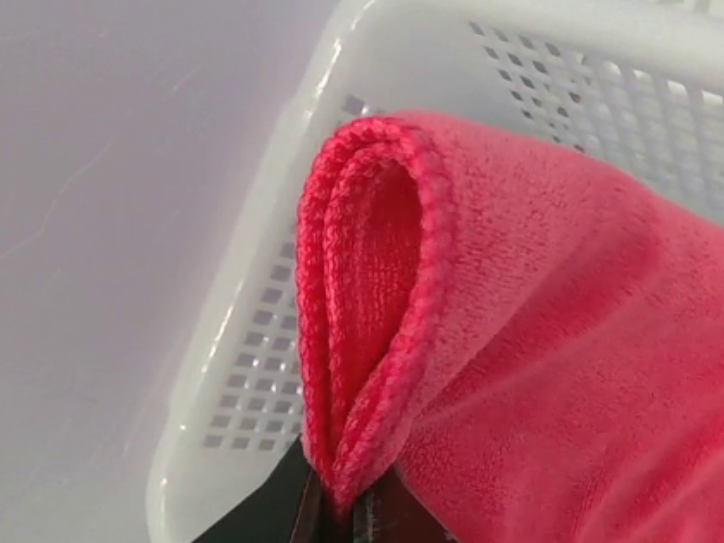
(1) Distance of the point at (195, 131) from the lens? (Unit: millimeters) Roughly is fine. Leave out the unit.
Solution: 248
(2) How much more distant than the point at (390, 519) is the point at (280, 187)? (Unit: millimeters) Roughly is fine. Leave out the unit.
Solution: 173
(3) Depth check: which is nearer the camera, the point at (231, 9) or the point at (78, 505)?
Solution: point at (231, 9)
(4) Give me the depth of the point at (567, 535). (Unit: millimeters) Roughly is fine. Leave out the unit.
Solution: 176
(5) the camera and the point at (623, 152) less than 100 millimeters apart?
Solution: no
